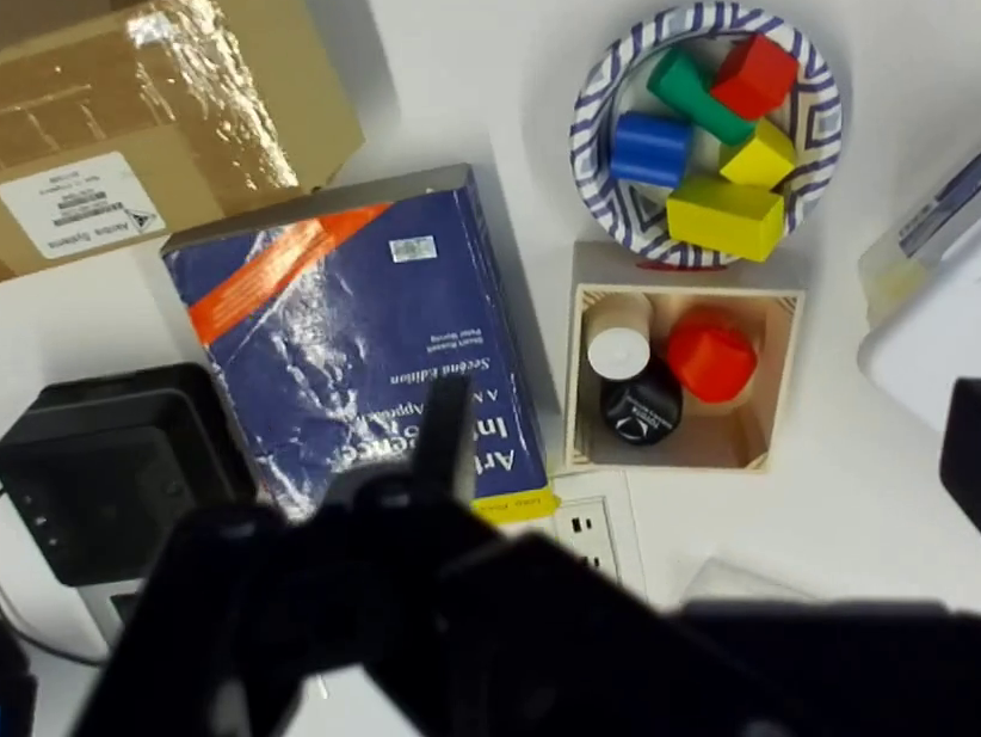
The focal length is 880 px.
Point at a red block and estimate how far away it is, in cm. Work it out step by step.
Pixel: (758, 77)
Opposite edges: (733, 110), (778, 47)
Apparent span = sqrt((778 - 733)^2 + (110 - 47)^2) = 77 px
Real span: about 3.9 cm
Distance = focal length * real span / apparent span = 880 * 3.9 / 77 = 44.6 cm
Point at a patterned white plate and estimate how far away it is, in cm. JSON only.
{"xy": [592, 143], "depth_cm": 49.6}
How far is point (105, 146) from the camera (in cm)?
47.8
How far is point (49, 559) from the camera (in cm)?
59.6
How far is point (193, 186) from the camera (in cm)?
49.4
